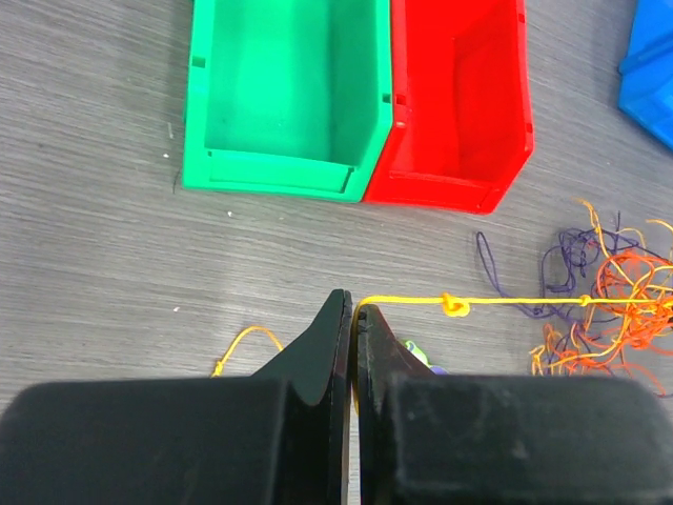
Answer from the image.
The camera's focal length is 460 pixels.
Question: Distance of the surface at (230, 242) from the lens, in inches? Round it. Don't use digits.
Answer: thirteen inches

Question: Tell me if the surface at (670, 482) is beyond 3 inches from the camera.
Answer: no

Question: The surface at (428, 152) and the surface at (228, 300): distance, in inches? Round it. Don't use digits.
Answer: eight inches

